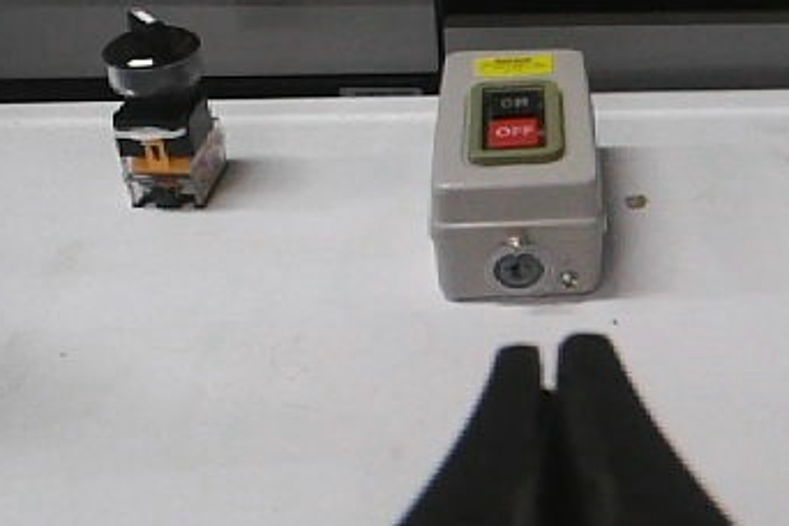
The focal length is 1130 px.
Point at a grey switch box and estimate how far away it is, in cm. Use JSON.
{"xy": [515, 171], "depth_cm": 37.5}
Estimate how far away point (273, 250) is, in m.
0.423
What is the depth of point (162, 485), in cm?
32.5
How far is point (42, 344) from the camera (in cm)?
37.8
